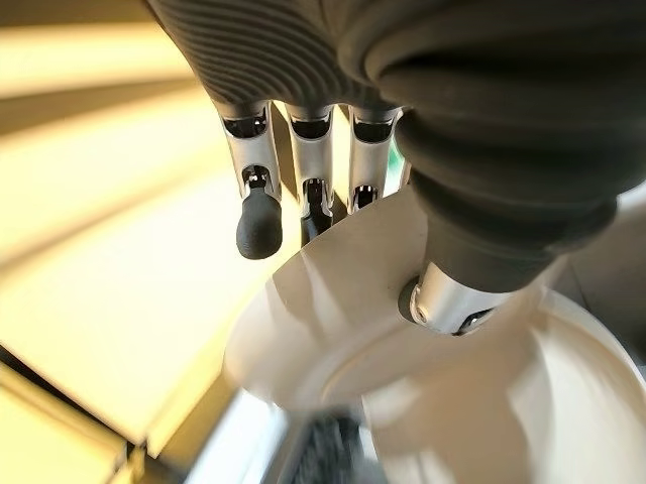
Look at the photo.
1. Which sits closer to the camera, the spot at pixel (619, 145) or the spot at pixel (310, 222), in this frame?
the spot at pixel (619, 145)
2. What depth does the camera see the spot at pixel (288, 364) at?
13.9 centimeters
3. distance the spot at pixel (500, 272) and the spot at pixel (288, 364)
9.7 centimeters
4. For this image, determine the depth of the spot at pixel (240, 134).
12.3 centimeters
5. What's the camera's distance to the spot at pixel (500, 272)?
7.5 centimeters
